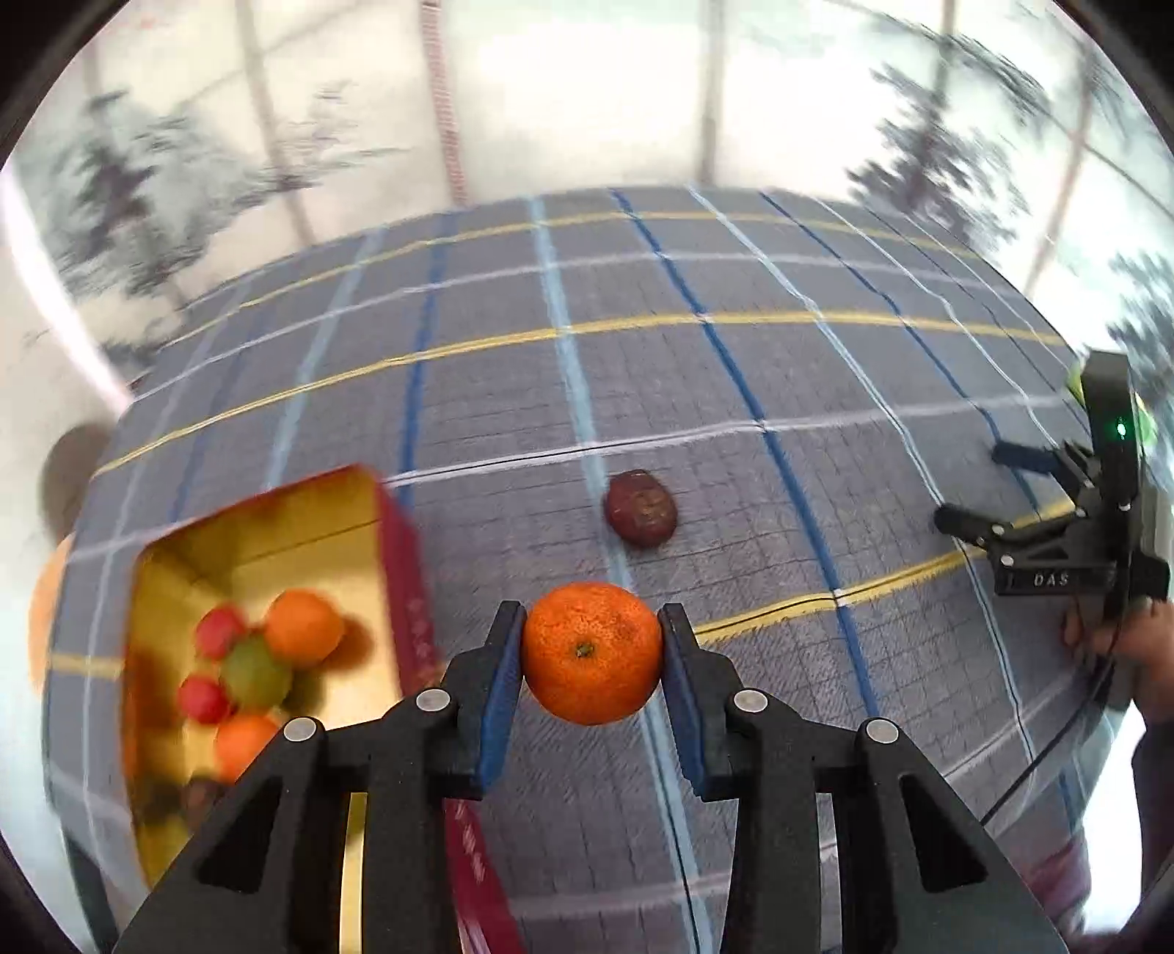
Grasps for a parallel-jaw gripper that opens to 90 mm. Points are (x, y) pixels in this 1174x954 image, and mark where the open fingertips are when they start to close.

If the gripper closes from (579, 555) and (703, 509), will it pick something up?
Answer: Yes

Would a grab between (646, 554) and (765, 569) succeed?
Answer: No

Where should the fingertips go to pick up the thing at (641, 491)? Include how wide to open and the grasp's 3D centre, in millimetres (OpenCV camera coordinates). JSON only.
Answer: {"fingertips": [[581, 513], [698, 527]], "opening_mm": 56, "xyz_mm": [24, 11, 211]}

